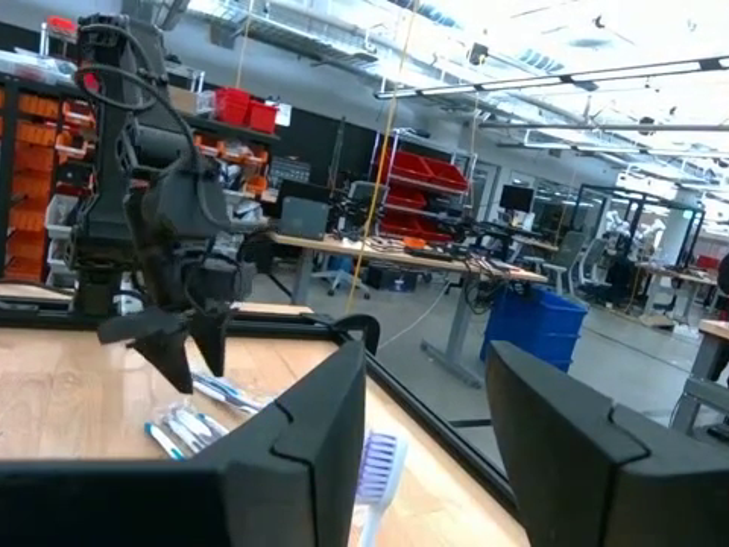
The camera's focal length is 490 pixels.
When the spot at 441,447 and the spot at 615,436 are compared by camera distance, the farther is the spot at 441,447.
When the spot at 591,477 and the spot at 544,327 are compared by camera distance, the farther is the spot at 544,327.
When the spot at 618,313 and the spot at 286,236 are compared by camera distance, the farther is the spot at 618,313.
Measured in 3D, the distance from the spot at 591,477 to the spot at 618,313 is 6.8 metres.
